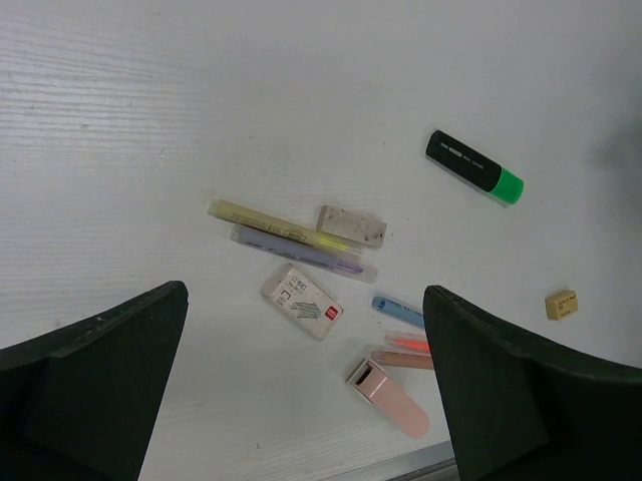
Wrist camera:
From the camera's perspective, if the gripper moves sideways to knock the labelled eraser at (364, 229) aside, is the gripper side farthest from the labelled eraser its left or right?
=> Left
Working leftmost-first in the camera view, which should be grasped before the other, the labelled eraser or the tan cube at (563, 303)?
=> The labelled eraser
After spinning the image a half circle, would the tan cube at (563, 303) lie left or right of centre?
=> Left
